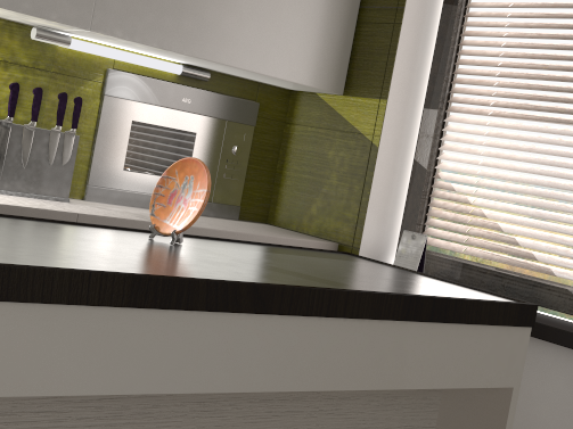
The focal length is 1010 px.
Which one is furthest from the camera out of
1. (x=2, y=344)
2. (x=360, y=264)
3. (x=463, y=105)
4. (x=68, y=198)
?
(x=463, y=105)

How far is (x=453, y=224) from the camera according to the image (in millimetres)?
3595

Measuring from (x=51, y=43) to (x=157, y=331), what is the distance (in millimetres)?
1903

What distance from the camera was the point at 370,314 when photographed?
6.41ft

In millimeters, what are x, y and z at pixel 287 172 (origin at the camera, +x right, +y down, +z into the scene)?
(6, -168, 4019)

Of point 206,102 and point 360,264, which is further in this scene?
point 206,102

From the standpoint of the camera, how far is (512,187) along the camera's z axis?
3.40 meters

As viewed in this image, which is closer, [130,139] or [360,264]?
[360,264]

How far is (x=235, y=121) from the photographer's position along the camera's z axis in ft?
12.8

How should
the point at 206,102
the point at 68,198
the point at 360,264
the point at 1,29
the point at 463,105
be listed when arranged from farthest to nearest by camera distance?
the point at 463,105, the point at 206,102, the point at 68,198, the point at 1,29, the point at 360,264

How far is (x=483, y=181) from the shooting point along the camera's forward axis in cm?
350

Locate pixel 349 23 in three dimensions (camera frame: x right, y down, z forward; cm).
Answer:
(23, -71, 375)

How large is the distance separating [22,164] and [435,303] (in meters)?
1.68

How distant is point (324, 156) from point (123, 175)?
76cm

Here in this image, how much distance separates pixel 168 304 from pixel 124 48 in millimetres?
2050

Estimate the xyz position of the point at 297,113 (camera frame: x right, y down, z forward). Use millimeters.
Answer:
(46, -402, 4007)

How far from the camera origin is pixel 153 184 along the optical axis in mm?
3717

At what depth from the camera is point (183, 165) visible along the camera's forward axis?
2.26 meters

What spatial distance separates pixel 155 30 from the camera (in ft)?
10.7

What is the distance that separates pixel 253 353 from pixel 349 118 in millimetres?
2091

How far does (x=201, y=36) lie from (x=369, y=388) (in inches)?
67.8

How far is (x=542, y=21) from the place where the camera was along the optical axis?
464 inches

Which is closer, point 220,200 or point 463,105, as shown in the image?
point 220,200
